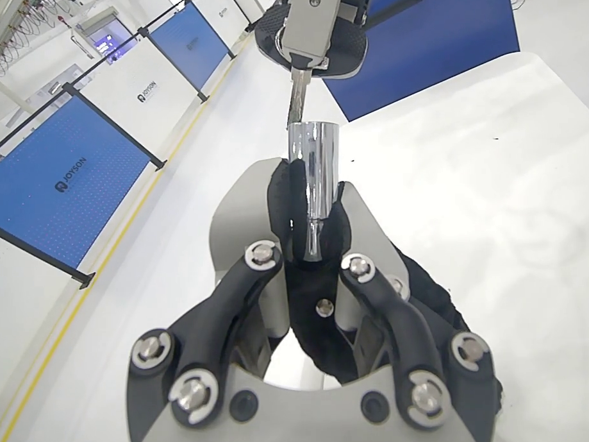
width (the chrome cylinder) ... 1.7 cm
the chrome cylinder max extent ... 5.2 cm
